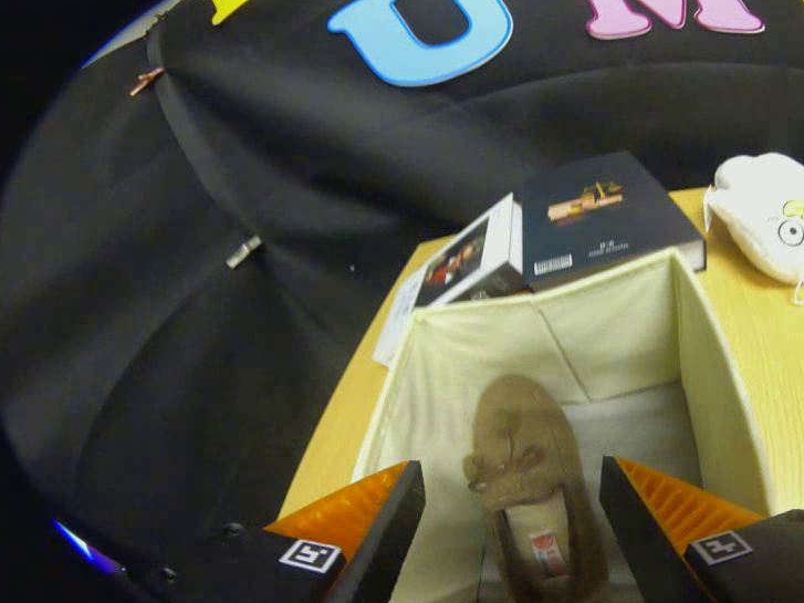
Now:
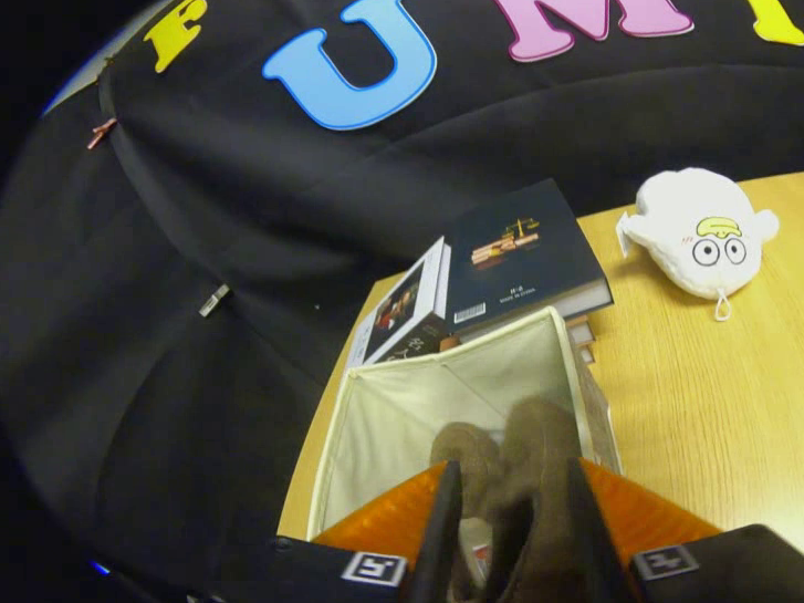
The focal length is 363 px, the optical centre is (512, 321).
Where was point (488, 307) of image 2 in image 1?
[575, 259]
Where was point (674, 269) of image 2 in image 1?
[757, 247]
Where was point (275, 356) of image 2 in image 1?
[302, 318]
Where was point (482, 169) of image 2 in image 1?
[550, 138]
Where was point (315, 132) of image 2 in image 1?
[377, 86]
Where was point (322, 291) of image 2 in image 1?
[359, 252]
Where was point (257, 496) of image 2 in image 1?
[264, 460]
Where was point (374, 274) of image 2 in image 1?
[418, 237]
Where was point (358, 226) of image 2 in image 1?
[411, 185]
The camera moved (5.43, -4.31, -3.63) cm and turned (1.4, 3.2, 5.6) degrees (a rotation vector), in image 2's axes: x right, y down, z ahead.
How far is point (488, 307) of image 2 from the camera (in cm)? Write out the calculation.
Same point in image 1: (575, 259)
Lens distortion: too large to triangulate
Estimated depth ≈ 35.2 cm
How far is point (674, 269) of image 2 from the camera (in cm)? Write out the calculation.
Same point in image 1: (757, 247)
Lens distortion: too large to triangulate
Estimated depth ≈ 37.6 cm
